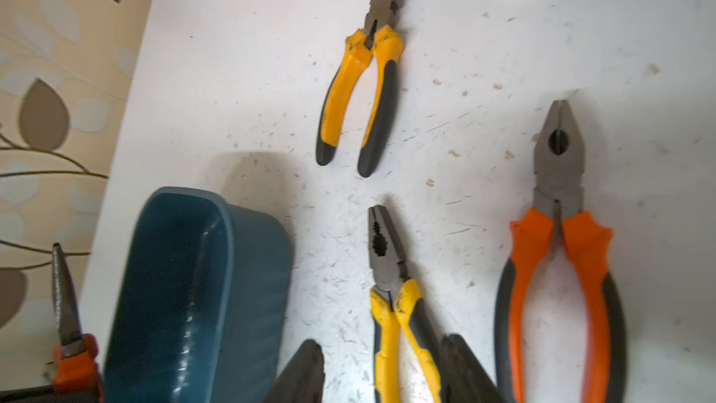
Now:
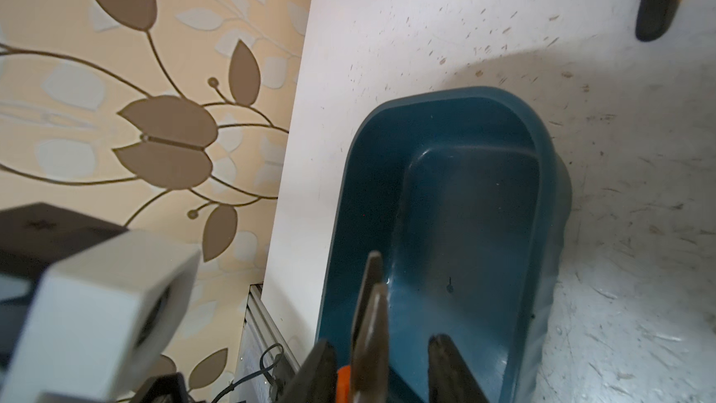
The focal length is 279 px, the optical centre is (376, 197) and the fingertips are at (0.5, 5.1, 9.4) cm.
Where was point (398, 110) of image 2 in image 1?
[171, 196]
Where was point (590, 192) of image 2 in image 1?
[302, 255]
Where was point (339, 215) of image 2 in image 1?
[125, 275]
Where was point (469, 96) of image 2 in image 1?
[208, 198]
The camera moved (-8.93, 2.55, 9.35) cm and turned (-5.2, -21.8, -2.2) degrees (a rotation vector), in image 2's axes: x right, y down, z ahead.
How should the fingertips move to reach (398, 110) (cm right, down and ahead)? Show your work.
Match in image 1: (171, 196)
Lens distortion: small
Without the rotation = (171, 196) rotated by (5.2, 21.8, 2.2) degrees = (304, 168)
Parallax in x = 304 - 398 = -94 px
Pixels from centre = 304 - 376 = -72 px
Depth = (focal length * move right - pixels from centre * move ahead) / parallax = (279 * (-8.93) - (-72) * 9.35) / (-94) = (-2491.47 - (-673.2)) / (-94) = -1818.27 / (-94) = 19.3 cm
Right of the camera: about 1.5 cm
Down from the camera: about -5.6 cm
From the fingertips = (right, down, depth) - fingertips = (1.5, -5.6, 19.3) - (0.5, 5.1, 9.4) = (1.0, -10.7, 9.9) cm
Between the fingers? no
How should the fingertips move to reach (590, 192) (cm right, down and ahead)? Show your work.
Match in image 1: (302, 255)
Lens distortion: small
Without the rotation = (302, 255) rotated by (5.2, 21.8, 2.2) degrees = (409, 227)
Parallax in x = 409 - 590 = -181 px
Pixels from centre = 409 - 376 = 33 px
Depth = (focal length * move right - pixels from centre * move ahead) / parallax = (279 * (-8.93) - 33 * 9.35) / (-181) = (-2491.47 - 308.55) / (-181) = -2800.02 / (-181) = 15.5 cm
Right of the camera = (x - centre x) * depth / focal length = (590 - 376) * 15.5 / 279 = 11.9 cm
Down from the camera = (y - centre y) * depth / focal length = (192 - 197) * 15.5 / 279 = -0.3 cm
From the fingertips = (right, down, depth) - fingertips = (11.9, -0.3, 15.5) - (0.5, 5.1, 9.4) = (11.4, -5.4, 6.1) cm
Between the fingers? no
